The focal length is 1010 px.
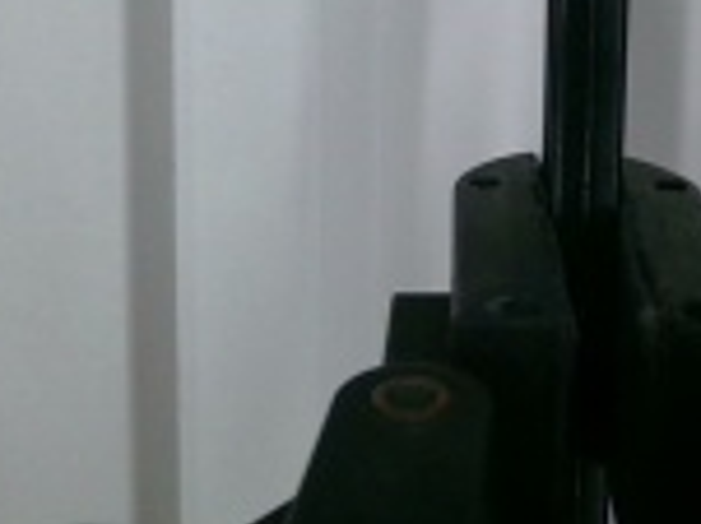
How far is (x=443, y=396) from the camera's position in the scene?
75 millimetres

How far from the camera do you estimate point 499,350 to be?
7.8 cm

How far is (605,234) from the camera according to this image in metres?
0.094

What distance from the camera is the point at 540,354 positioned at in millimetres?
78
